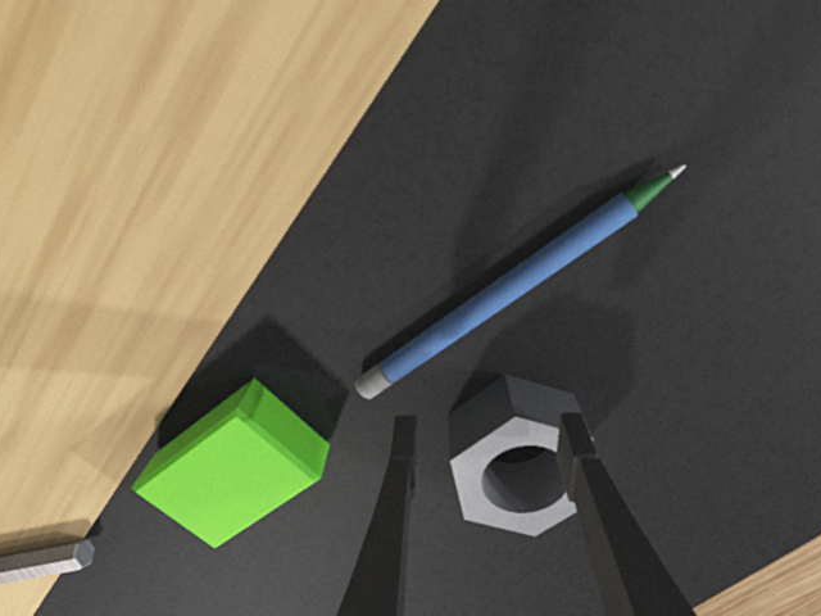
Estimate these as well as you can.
1. Left or right: which way must the jaws travel to line up with the block at (234, 465)?
left
2. how much do we shift the wrist sideways to center the fingers on the nut at (499, 429)
Answer in centimetres.
right by 0.4 cm
3. Left or right: which way must the jaws travel to line up with the driver bit at (23, 565)?
left
4. If we only count the gripper's forward direction, how far is the block at (234, 465) from the fingertips? Answer in centimetres.
0.7 cm
5. how far left-right is the pen at (513, 284) relative to the hand
Answer in centimetres.
right by 0.7 cm
6. The spot at (118, 551): offset from the fingertips, in the hand frame? Answer in centimetres.
left by 12.5 cm, down by 7.3 cm, forward by 2.1 cm
